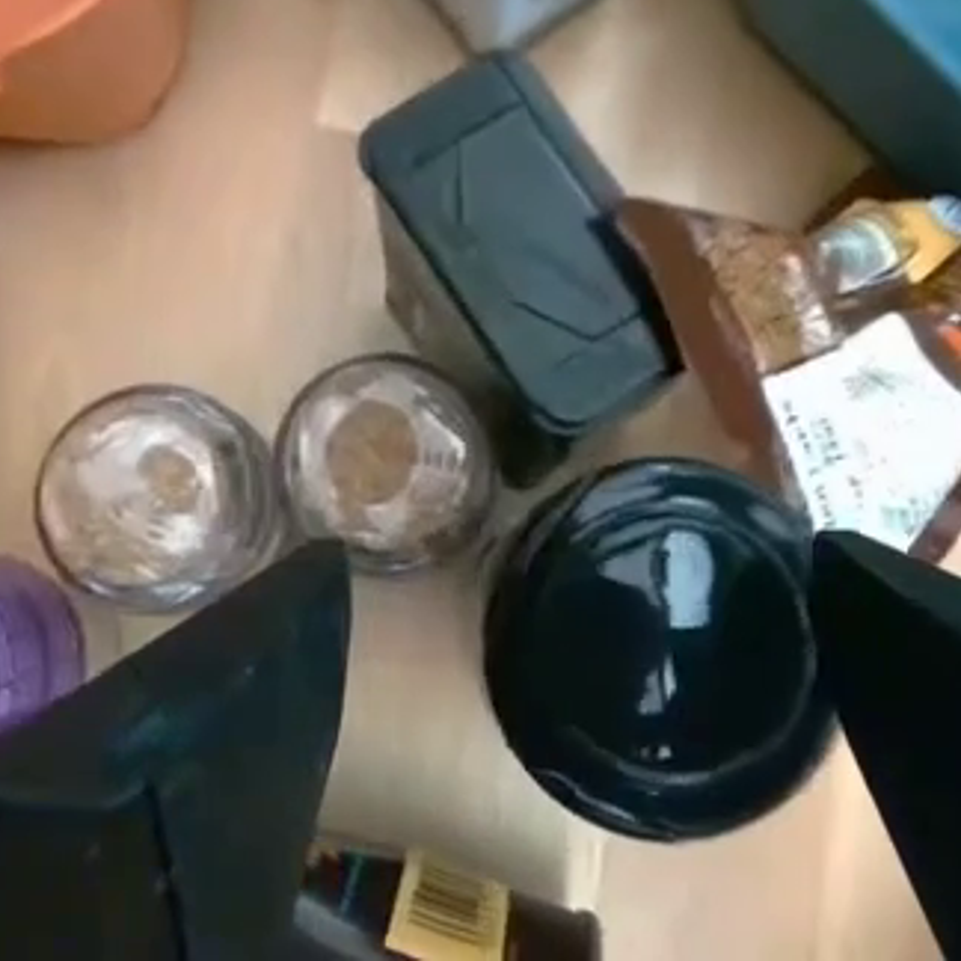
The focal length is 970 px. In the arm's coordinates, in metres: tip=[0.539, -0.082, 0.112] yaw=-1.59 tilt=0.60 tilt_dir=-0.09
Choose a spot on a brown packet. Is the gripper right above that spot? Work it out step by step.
Brown packet: at (766, 298)
Going straight down, the gripper lands at: (561, 596)
Error right in the picture ~ 0.038 m
Error up in the picture ~ 0.049 m
Picture right, in the arm's axes = (cos(yaw), sin(yaw)) = (cos(-1.59), sin(-1.59)) = (-0.019, -1.000)
Picture up, in the arm's axes = (-sin(yaw), cos(yaw)) = (1.000, -0.019)
Move = error right * picture right + error up * picture up = 0.038 * (-0.019, -1.000) + 0.049 * (1.000, -0.019) = (0.048, -0.039) m
Target = tip + move = (0.539, -0.082) + (0.048, -0.039) = (0.587, -0.121) m
Distance to move = sqrt(0.048**2 + (-0.039)**2) = 0.062 m
Lined up (within 0.02 m)? 0.062 >= 0.02, so no
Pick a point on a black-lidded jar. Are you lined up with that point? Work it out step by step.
Black-lidded jar: at (662, 710)
Going straight down, the gripper lands at: (561, 596)
Error right in the picture ~ 0.011 m
Error up in the picture ~ -0.014 m
Picture right, in the arm's axes = (cos(yaw), sin(yaw)) = (cos(-1.59), sin(-1.59)) = (-0.019, -1.000)
Picture up, in the arm's axes = (-sin(yaw), cos(yaw)) = (1.000, -0.019)
Move = error right * picture right + error up * picture up = 0.011 * (-0.019, -1.000) + (-0.014) * (1.000, -0.019) = (-0.014, -0.011) m
Target = tip + move = (0.539, -0.082) + (-0.014, -0.011) = (0.525, -0.093) m
Distance to move = sqrt((-0.014)**2 + (-0.011)**2) = 0.018 m
Lined up (within 0.02 m)? 0.018 < 0.02, so yes
